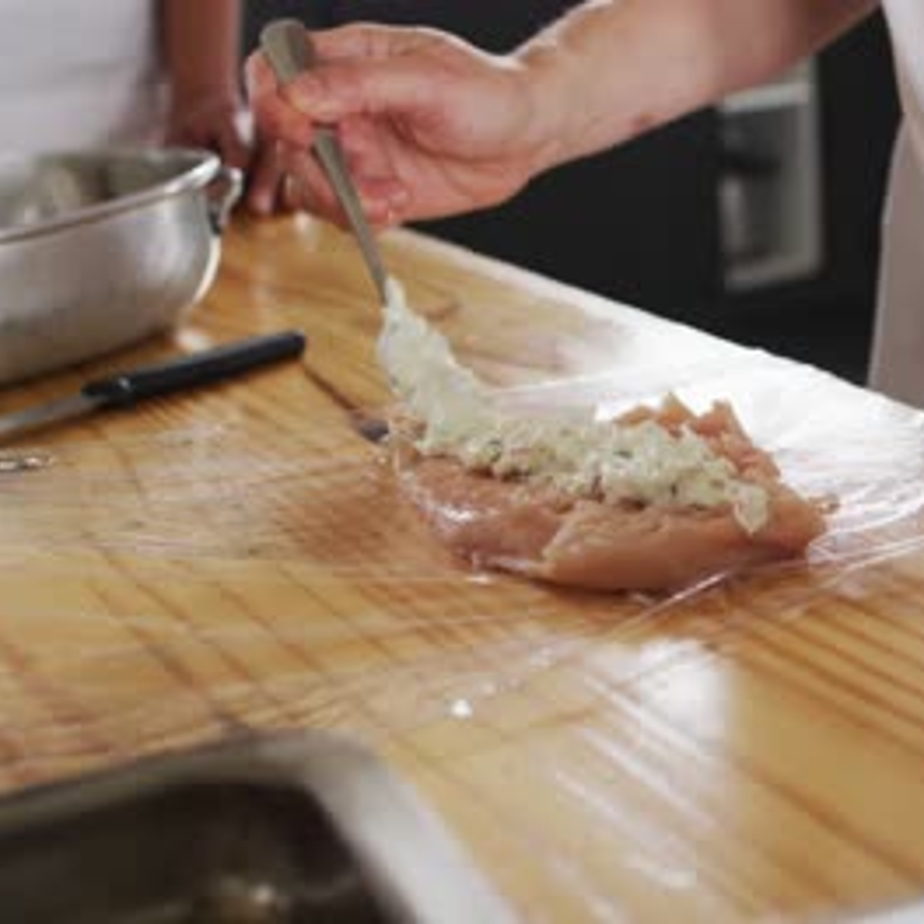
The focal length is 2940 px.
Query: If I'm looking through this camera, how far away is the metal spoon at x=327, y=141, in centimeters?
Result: 124.4 cm.
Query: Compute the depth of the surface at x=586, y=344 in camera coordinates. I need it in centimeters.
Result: The camera is 130.4 cm from the surface at x=586, y=344.
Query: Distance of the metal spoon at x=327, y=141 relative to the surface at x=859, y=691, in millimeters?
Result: Best guess: 420 mm.
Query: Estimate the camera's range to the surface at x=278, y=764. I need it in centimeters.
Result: I'd estimate 88.0 cm.
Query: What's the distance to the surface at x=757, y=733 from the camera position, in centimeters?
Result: Roughly 92.7 cm.
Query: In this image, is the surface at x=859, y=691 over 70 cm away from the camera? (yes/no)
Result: yes
